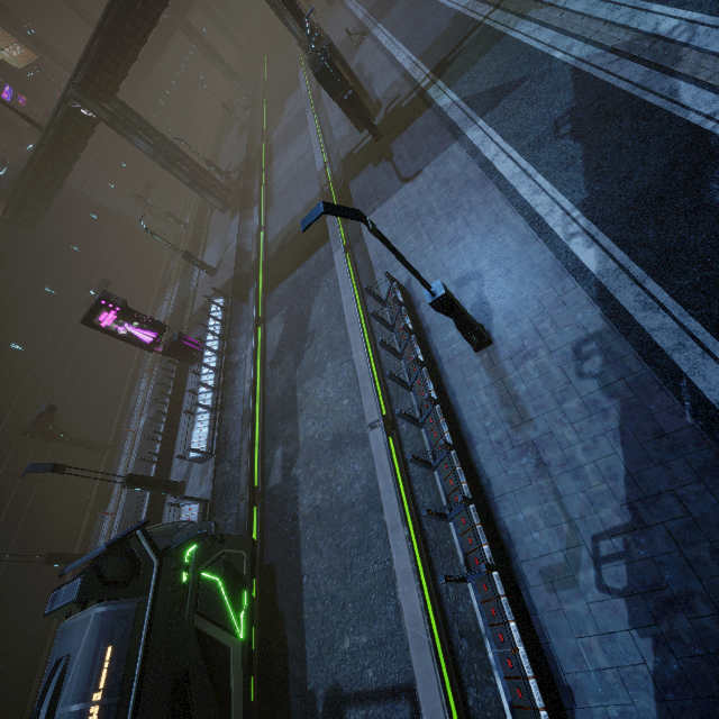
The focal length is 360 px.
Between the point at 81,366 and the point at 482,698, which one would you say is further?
the point at 81,366

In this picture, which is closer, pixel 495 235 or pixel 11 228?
pixel 495 235

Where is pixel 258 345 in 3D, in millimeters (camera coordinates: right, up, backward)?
(-5463, 763, -19531)

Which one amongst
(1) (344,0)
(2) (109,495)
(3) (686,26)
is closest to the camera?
(3) (686,26)

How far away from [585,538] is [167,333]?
97.0ft

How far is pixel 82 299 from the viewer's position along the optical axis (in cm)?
3089

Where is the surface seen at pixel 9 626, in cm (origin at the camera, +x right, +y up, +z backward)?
(-1819, -1387, -1869)

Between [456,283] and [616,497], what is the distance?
22.4ft

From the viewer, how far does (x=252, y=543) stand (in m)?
12.3

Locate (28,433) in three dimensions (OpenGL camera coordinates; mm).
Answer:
(-21023, -4676, -22844)

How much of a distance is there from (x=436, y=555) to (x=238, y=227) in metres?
26.8

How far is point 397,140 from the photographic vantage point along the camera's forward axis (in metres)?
17.2

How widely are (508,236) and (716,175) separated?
4333mm

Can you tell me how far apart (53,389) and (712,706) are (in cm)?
3385

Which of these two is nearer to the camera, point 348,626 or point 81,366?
point 348,626

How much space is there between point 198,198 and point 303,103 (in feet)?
56.5

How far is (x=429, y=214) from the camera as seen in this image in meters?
13.3

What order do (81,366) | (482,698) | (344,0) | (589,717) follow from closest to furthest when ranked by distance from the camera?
1. (589,717)
2. (482,698)
3. (81,366)
4. (344,0)

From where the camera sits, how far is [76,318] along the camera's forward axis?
2958cm

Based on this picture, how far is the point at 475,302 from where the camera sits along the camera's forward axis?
10289 mm

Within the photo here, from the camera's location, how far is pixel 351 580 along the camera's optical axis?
1042 cm

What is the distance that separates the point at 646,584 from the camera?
228 inches

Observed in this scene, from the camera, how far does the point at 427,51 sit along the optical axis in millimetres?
19203
